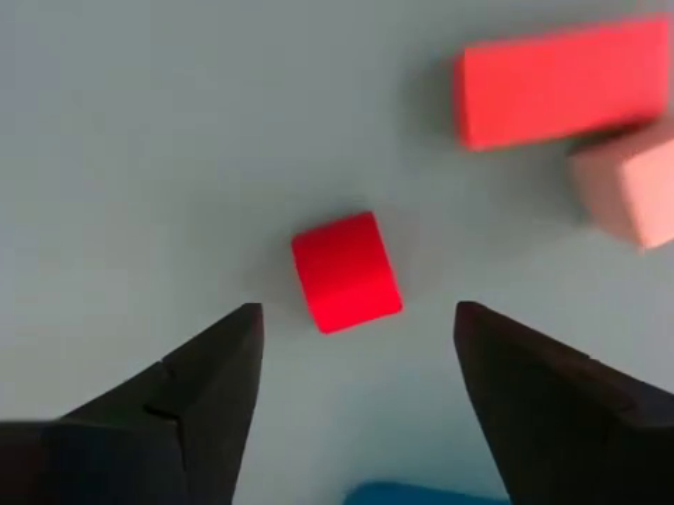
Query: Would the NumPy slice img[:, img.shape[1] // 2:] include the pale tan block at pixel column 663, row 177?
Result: yes
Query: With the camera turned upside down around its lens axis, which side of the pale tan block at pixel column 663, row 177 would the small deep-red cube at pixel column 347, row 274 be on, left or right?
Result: right
